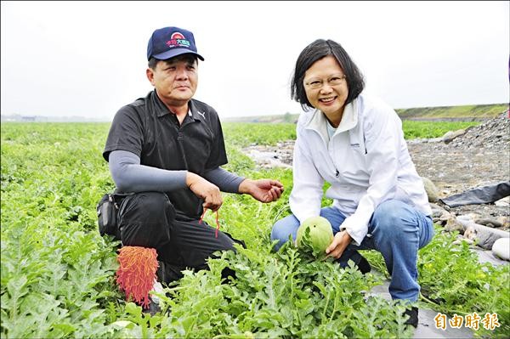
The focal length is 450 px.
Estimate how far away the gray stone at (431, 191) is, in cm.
577.7
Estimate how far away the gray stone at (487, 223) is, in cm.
473.0
